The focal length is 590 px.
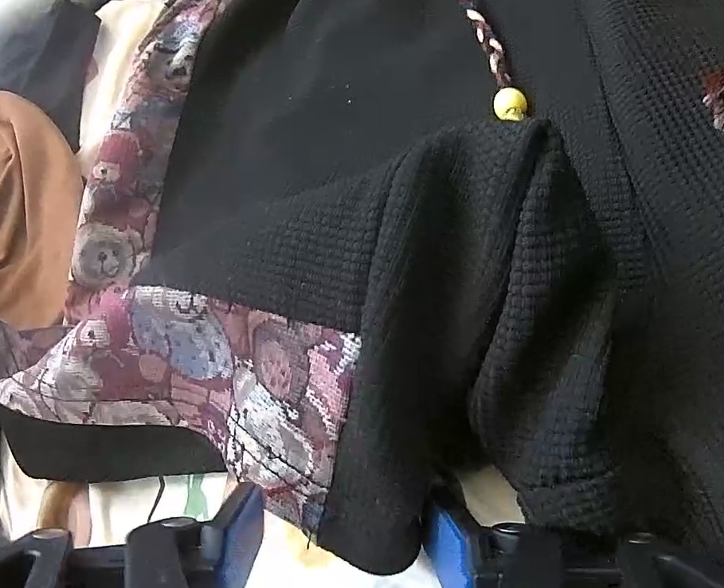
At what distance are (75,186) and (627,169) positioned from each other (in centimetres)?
37.0

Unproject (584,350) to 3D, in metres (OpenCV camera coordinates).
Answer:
(0.037, 0.009, 0.093)

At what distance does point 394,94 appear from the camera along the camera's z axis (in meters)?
0.223

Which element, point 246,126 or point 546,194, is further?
point 246,126

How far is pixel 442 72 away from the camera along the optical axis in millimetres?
211

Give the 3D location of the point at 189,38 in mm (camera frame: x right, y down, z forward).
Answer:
(-96, -146, 305)

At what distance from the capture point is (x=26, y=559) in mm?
71

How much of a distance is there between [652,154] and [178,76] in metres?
0.261

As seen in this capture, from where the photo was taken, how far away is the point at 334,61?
0.250 metres

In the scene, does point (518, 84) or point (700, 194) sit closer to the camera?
point (700, 194)

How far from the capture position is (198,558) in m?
0.085

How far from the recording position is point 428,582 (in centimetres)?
14.0

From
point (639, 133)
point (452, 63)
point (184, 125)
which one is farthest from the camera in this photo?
point (184, 125)

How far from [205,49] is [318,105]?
0.349ft

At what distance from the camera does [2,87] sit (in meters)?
0.452

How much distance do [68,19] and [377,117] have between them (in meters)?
0.383

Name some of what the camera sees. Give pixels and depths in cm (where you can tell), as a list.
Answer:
- braided beaded drawstring [475, 17]: 20.7 cm
- bear-print side panel [195, 366]

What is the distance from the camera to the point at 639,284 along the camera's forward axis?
134 millimetres
